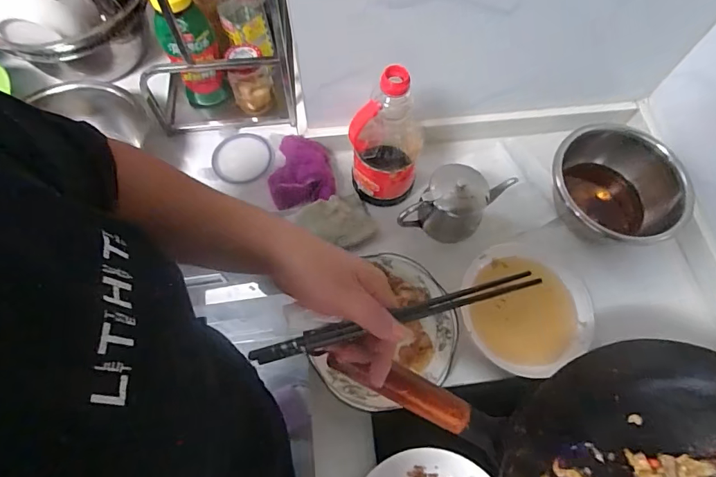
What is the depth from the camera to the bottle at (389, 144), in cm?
61.5
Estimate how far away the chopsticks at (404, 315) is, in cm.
36.2
